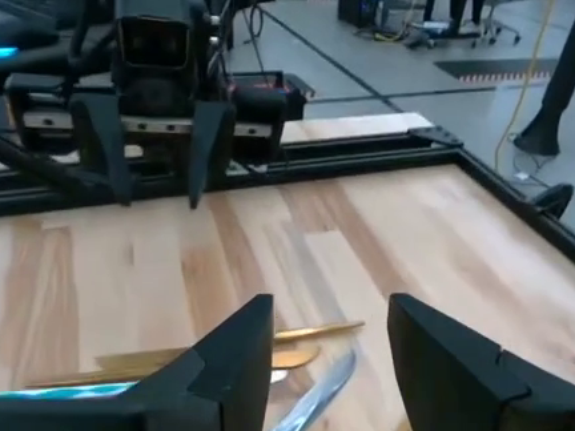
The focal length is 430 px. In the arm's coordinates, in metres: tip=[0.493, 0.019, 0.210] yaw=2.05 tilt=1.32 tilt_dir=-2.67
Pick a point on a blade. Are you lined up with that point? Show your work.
Blade: at (306, 397)
Going straight down, the gripper lands: below the picture
Offset right in the picture ≈ 0.006 m
Offset up in the picture ≈ 0.118 m
Picture right, in the arm's axes = (cos(yaw), sin(yaw)) = (cos(2.05), sin(2.05)) = (-0.461, 0.887)
Picture up, in the arm's axes = (-sin(yaw), cos(yaw)) = (-0.887, -0.461)
Move = offset right · picture right + offset up · picture up = 0.006 · (-0.461, 0.887) + 0.118 · (-0.887, -0.461) = (-0.107, -0.049) m
Target = tip + move = (0.493, 0.019) + (-0.107, -0.049) = (0.386, -0.030) m
Length of the move = √((-0.107)² + (-0.049)²) = 0.118 m
Lined up (within 0.02 m)? 0.118 ≥ 0.02, so no
